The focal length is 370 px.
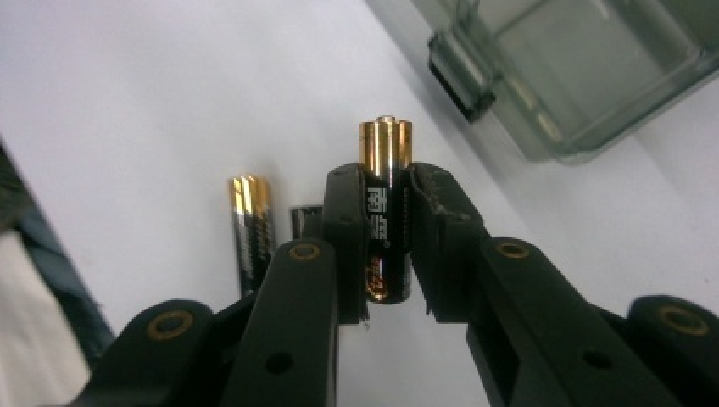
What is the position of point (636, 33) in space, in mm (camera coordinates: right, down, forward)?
(93, -57, 123)

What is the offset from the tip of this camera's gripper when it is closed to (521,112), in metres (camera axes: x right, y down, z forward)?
(0.035, -0.031, -0.014)

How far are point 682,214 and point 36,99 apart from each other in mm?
260

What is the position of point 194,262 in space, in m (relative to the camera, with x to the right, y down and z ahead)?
(-0.068, 0.024, 0.151)

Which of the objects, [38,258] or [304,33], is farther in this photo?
[38,258]

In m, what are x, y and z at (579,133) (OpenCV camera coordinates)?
(0.076, -0.024, 0.127)

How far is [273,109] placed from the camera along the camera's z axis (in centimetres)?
14.4

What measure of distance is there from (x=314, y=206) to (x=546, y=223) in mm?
84

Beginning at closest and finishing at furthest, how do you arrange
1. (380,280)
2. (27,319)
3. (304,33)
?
(380,280) → (304,33) → (27,319)

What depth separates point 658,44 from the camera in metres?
0.122

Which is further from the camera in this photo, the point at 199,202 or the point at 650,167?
the point at 199,202

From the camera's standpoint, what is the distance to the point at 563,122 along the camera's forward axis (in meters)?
0.127

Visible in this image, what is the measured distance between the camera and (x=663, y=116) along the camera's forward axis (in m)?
0.123

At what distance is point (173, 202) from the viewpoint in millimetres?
152

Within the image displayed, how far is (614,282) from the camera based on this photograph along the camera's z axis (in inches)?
4.95

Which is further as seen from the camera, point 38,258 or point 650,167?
point 38,258

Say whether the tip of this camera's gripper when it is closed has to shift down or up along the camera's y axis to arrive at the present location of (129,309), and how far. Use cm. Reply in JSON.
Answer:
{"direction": "down", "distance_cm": 3.9}

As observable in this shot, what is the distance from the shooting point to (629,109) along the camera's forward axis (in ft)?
0.408

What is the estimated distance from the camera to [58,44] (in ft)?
0.526

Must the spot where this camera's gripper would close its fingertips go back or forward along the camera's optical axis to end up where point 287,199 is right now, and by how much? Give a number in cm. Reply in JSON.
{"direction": "forward", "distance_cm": 3.2}

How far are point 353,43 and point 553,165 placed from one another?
85 mm

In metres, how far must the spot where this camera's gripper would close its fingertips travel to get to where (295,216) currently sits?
0.043

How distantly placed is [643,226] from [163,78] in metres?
0.190

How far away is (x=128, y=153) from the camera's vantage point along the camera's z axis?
6.12 inches

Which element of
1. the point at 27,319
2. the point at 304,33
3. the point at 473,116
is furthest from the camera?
the point at 27,319

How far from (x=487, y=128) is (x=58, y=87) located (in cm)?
18.2

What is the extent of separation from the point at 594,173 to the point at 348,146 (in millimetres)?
87
